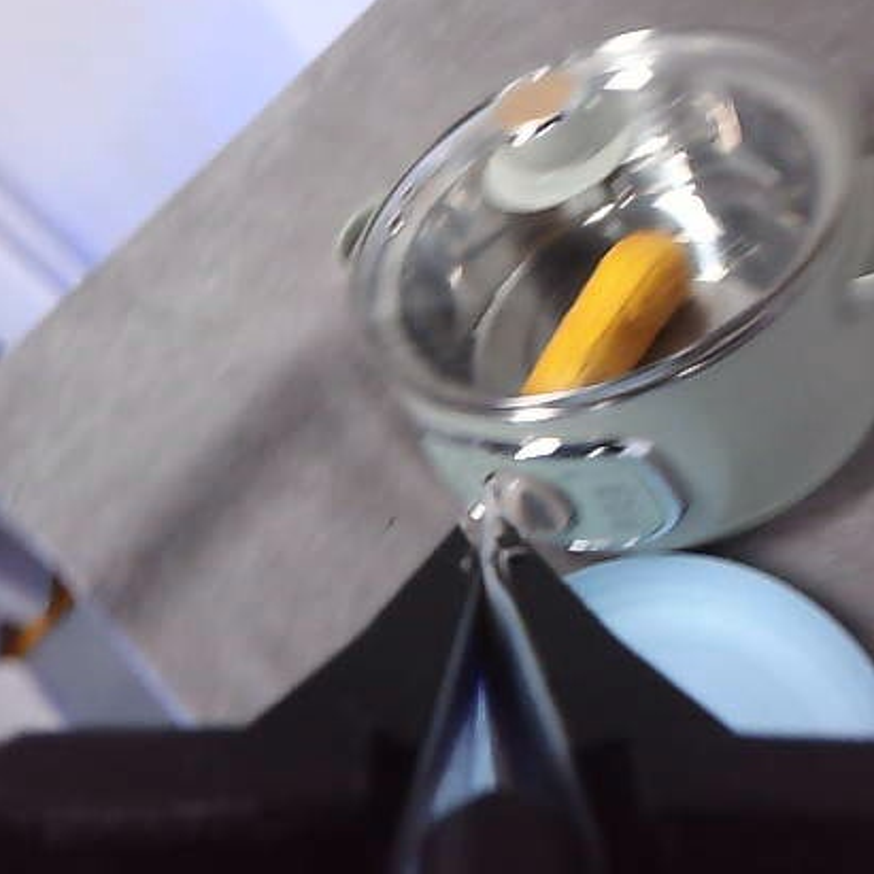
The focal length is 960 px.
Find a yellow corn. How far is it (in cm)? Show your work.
Position in the image: (634, 288)
Edge pixels: (576, 299), (644, 350)
Size in pixels = √((644 - 576)² + (350 - 299)²) = 85 px
Physical size ≈ 4.2 cm
Depth = focal length · physical size / size in pixels = 960 · 4.2 / 85 = 47.4 cm
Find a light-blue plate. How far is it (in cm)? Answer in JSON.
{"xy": [758, 651], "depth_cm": 40.9}
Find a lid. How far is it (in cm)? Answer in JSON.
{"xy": [711, 141], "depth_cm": 49.1}
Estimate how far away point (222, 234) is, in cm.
82.7
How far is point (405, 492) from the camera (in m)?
0.560
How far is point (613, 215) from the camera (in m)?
0.535
